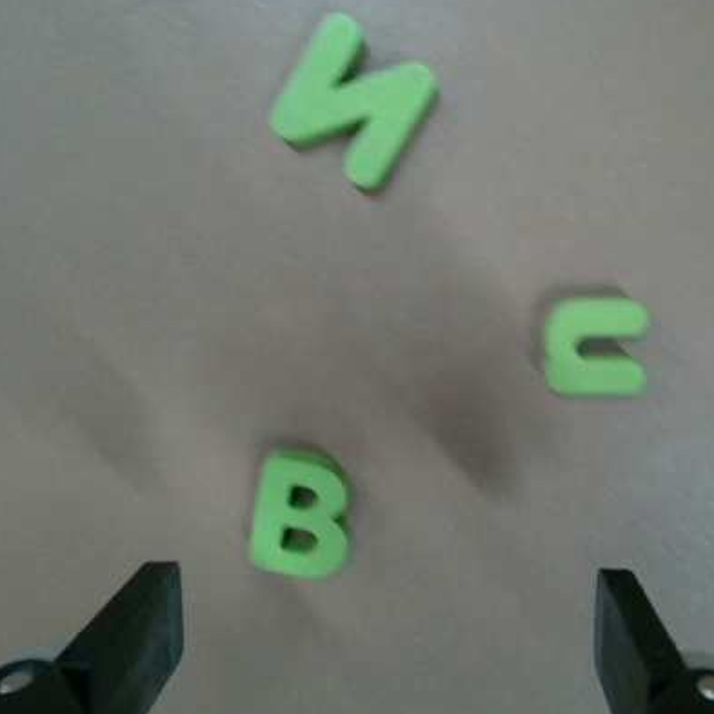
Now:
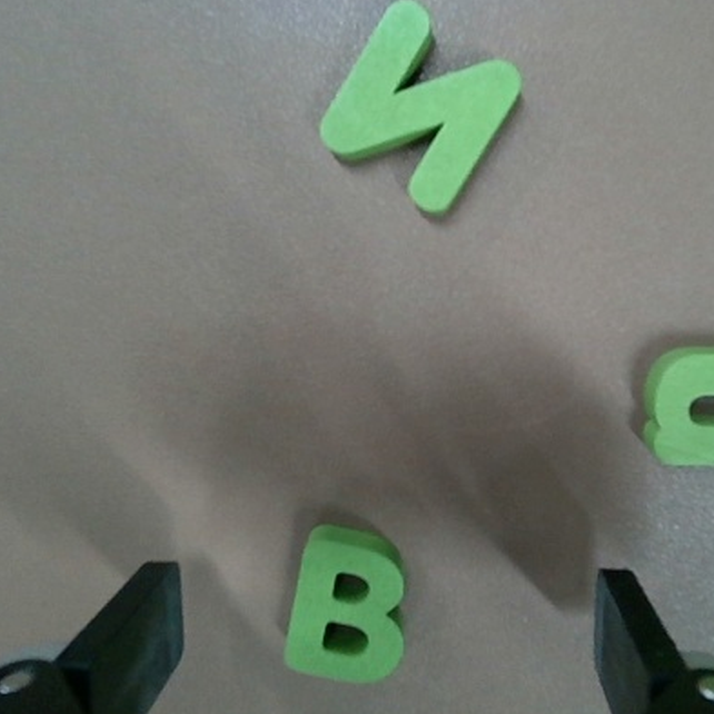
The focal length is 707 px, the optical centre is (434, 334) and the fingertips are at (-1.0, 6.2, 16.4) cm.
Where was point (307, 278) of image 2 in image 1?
[264, 242]
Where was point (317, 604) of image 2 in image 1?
[275, 511]
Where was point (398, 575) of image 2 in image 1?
[342, 487]
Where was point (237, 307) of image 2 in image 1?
[206, 268]
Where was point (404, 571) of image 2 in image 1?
[347, 484]
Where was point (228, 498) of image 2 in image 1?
[200, 423]
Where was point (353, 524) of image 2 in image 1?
[305, 445]
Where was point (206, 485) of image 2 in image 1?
[182, 412]
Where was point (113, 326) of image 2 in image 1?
[103, 283]
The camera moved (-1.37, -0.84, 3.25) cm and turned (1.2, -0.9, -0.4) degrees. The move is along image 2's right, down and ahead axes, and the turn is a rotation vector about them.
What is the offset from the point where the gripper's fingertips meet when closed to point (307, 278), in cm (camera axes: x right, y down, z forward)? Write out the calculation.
In image 1: (264, 242)
Lens distortion: small
Without the rotation = (264, 242) rotated by (-1.2, 0.9, 0.4) degrees = (277, 256)
Disparity in x = 277 − 307 = -30 px
Pixels from centre = 277 − 434 = -157 px
Depth = (focal length × move right − pixels from centre × move ahead) / disparity = (707 × (-1.37) − (-157) × 3.25) / (-30) = (-968.59 − (-510.25)) / (-30) = -458.34 / (-30) = 15.3 cm
Right of the camera = (x − centre x) × depth / focal length = (307 − 434) × 15.3 / 707 = -2.7 cm
Down from the camera = (y − centre y) × depth / focal length = (278 − 334) × 15.3 / 707 = -1.2 cm
Offset = (right, down, depth) − fingertips = (-2.7, -1.2, 15.3) − (-1.0, 6.2, 16.4) = (-1.7, -7.4, -1.1) cm
Between the fingers? no
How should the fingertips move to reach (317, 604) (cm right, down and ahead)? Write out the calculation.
In image 1: (275, 511)
Lens distortion: small
Without the rotation = (275, 511) rotated by (-1.2, 0.9, 0.4) degrees = (285, 525)
Disparity in y = 525 − 604 = -79 px
Pixels from centre = 525 − 334 = 191 px
Depth = (focal length × move down − pixels from centre × move ahead) / disparity = (707 × (-0.84) − 191 × 3.25) / (-79) = (-593.88 − 620.75) / (-79) = -1214.63 / (-79) = 15.4 cm
Right of the camera = (x − centre x) × depth / focal length = (317 − 434) × 15.4 / 707 = -2.5 cm
Down from the camera = (y − centre y) × depth / focal length = (604 − 334) × 15.4 / 707 = 5.9 cm
Offset = (right, down, depth) − fingertips = (-2.5, 5.9, 15.4) − (-1.0, 6.2, 16.4) = (-1.5, -0.3, -1.0) cm
Between the fingers? yes
